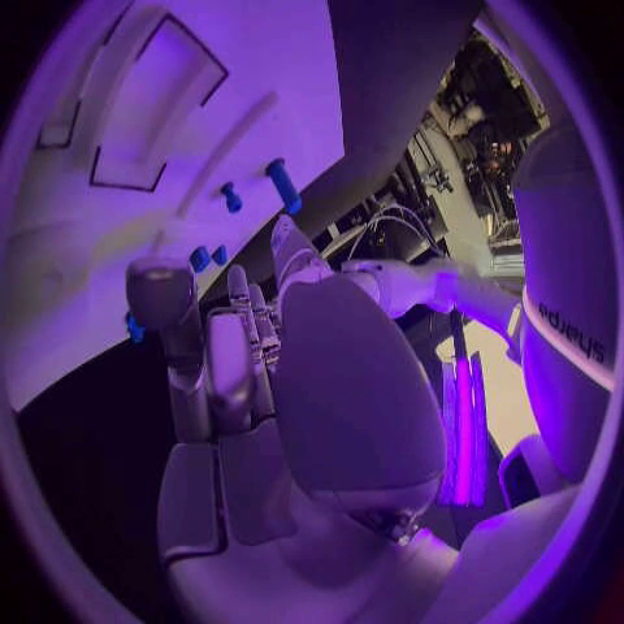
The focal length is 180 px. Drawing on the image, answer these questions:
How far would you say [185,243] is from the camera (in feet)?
0.51

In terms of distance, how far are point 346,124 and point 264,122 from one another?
0.11 metres

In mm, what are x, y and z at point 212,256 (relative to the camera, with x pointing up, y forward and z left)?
(60, 217, 131)

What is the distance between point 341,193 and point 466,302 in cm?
42.9

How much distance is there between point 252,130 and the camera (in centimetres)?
10.0

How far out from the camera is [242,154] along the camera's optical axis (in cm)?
11.2

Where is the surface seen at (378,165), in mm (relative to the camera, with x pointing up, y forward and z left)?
(273, 339, -166)

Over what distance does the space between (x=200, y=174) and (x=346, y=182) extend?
313mm

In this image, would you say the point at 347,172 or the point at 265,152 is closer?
the point at 265,152

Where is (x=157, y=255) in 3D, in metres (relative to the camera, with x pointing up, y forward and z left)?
(0.044, 0.133, 0.149)

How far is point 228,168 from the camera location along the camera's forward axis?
0.12m

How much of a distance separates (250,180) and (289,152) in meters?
0.05

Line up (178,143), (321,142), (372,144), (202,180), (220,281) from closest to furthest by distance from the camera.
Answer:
(178,143), (202,180), (321,142), (372,144), (220,281)

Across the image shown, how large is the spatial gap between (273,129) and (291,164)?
0.202 ft

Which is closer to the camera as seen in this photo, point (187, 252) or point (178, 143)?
point (178, 143)

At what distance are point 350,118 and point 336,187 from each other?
0.585 feet

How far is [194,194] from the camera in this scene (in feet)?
0.37

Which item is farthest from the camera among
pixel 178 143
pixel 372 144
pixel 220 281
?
pixel 220 281

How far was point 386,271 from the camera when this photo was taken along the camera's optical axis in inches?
14.51

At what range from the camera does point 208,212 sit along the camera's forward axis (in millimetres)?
144

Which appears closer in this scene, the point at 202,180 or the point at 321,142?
the point at 202,180

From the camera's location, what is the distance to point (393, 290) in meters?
0.37

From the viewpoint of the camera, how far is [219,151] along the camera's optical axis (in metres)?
0.10
